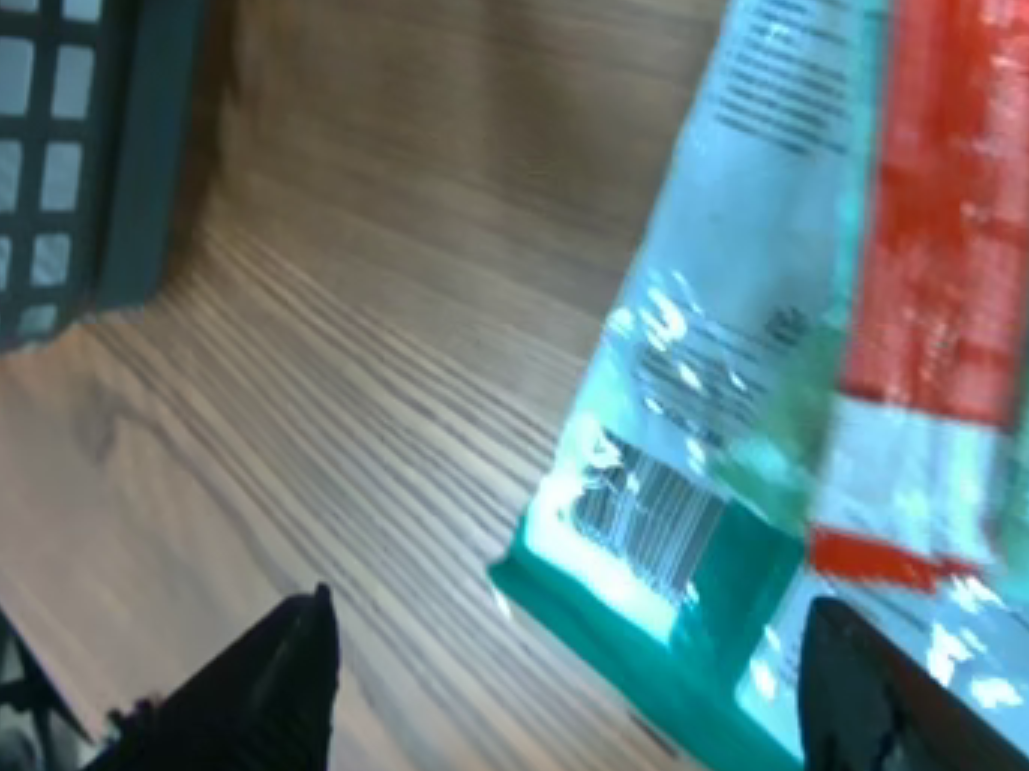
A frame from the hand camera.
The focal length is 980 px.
> Quick one: is the barcode at (646, 514) under 0.8 inches wide? Answer in JSON.
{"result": false}
> What distance separates the barcode at (646, 514) from the camera, in inches? Answer in JSON.
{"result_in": 9.4}
